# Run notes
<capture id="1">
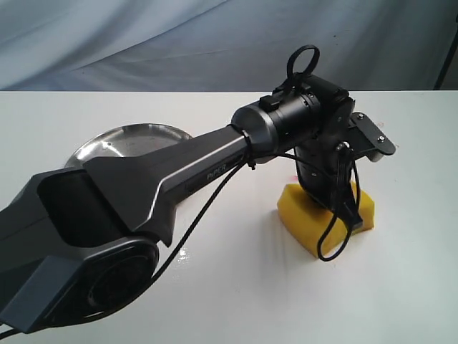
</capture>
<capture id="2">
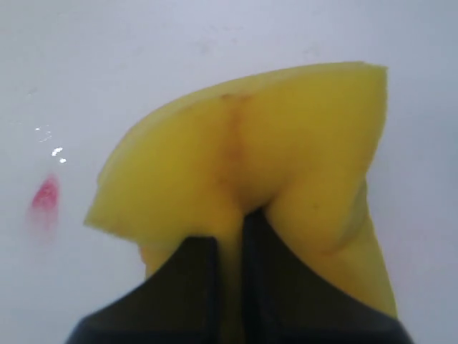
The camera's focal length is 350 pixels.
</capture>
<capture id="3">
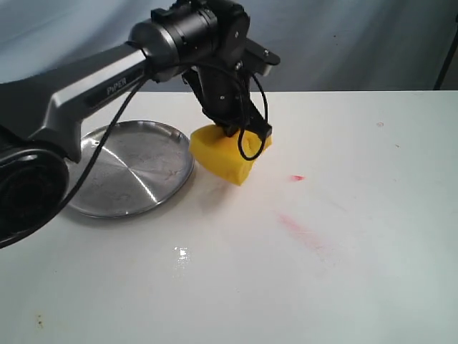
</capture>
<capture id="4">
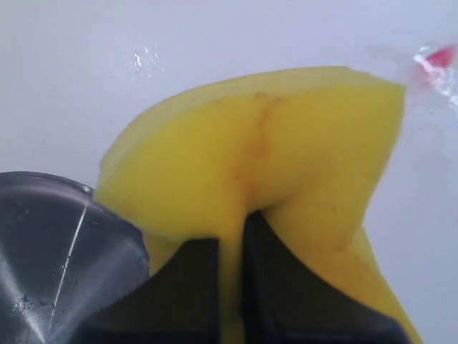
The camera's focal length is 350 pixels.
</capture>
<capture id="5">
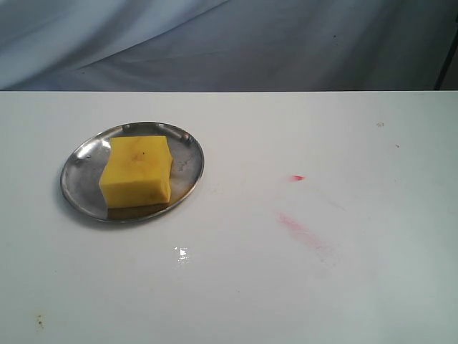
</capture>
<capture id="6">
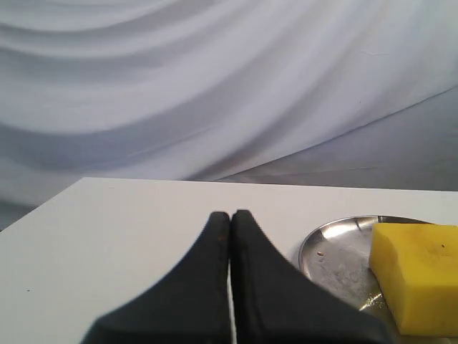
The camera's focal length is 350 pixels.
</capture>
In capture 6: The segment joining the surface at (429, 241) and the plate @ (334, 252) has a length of 12.4 cm.
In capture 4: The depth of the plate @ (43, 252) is 25.8 cm.
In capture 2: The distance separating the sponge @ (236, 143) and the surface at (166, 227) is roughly 3.5 cm.
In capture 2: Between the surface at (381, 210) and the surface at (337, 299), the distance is 8.9 cm.
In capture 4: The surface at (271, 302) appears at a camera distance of 6.4 cm.
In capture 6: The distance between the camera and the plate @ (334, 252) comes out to 49.2 cm.
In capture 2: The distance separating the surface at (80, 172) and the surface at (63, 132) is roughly 1.9 cm.
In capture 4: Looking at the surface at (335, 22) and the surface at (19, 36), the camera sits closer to the surface at (335, 22).
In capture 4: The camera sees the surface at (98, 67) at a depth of 25.1 cm.
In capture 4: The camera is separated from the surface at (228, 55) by 23.2 cm.
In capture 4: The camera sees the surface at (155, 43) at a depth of 24.2 cm.
